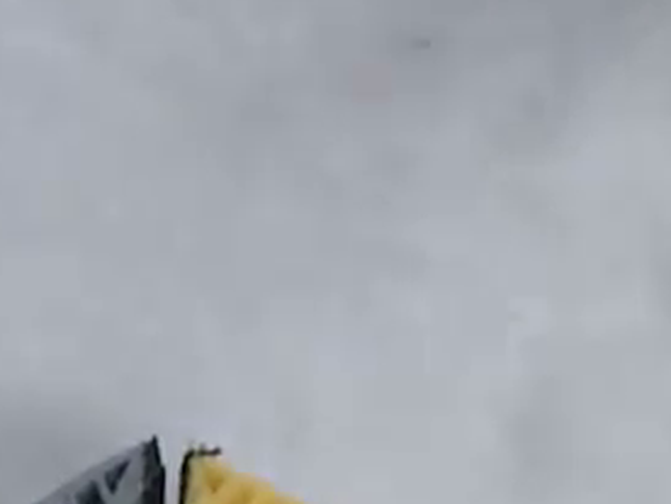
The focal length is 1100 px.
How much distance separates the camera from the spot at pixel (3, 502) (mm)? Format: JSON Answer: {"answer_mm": 142}
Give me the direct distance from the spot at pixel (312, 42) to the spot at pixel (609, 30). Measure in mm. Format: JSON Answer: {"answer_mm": 38}
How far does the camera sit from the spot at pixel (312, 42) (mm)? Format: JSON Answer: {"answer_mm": 150}
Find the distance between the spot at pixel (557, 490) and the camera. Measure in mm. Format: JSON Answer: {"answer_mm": 137}
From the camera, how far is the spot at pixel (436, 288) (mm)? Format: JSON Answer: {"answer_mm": 143}
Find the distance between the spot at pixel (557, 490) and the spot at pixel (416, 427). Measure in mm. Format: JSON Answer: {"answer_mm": 19}
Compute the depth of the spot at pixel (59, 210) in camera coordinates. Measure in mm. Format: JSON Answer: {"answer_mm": 149}
